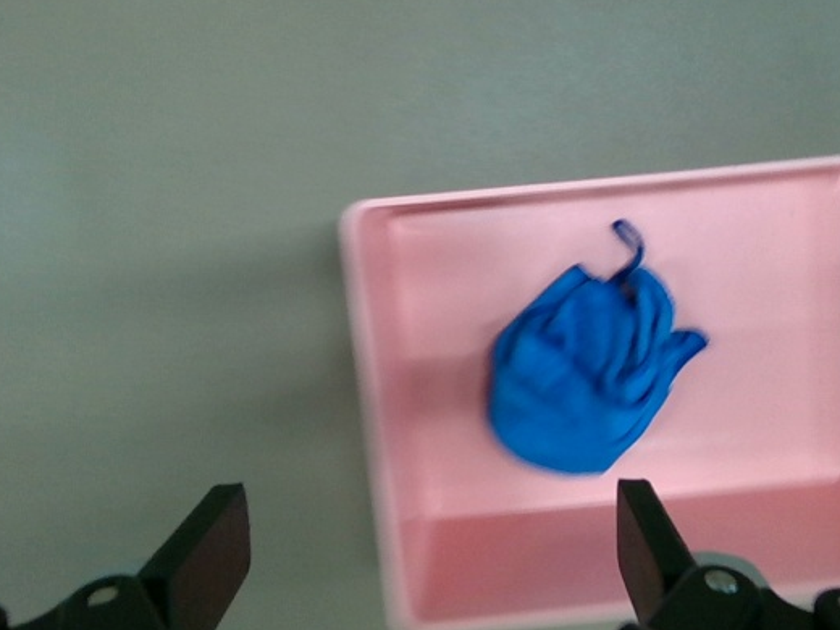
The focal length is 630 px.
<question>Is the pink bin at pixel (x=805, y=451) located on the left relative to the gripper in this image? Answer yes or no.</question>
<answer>no</answer>
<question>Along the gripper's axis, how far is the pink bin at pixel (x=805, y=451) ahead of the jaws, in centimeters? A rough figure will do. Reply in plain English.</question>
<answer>Looking down the gripper's axis, the fingertips are behind the pink bin at pixel (x=805, y=451) by 26 cm.</answer>
